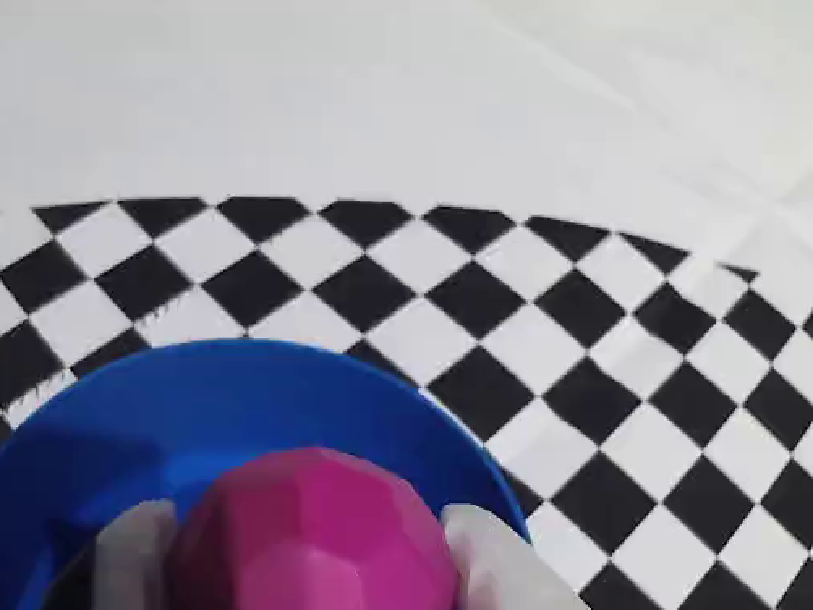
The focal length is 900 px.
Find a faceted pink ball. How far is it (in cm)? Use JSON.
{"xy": [314, 573], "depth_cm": 9.6}
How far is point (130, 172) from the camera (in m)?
0.247
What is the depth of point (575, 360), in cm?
21.8
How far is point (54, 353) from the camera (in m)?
0.209
